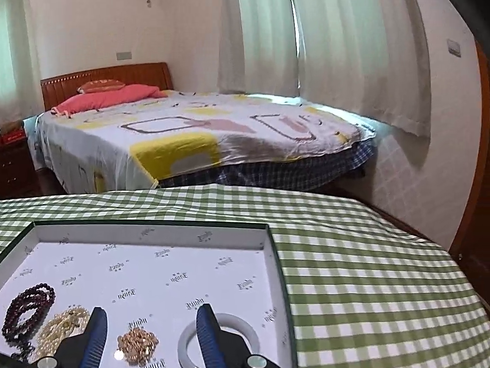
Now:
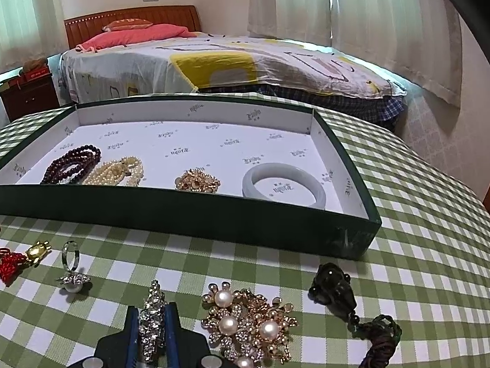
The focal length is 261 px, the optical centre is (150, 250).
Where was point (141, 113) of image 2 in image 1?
[95, 235]
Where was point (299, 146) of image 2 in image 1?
[248, 271]
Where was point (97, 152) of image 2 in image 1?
[51, 291]
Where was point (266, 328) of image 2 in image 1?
out of view
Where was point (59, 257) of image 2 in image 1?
out of view
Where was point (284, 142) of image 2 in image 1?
[233, 269]
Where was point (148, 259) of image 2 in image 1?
out of view
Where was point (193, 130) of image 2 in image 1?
[143, 260]
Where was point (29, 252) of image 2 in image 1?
out of view
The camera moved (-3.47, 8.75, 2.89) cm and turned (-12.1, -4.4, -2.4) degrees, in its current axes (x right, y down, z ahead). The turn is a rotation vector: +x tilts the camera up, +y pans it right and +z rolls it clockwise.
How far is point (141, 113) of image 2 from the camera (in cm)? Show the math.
In image 1: (95, 235)
Lens distortion: too large to triangulate
Estimated depth ≈ 31.7 cm
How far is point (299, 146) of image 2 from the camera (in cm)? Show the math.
In image 1: (248, 271)
Lens distortion: too large to triangulate
Estimated depth ≈ 23.8 cm
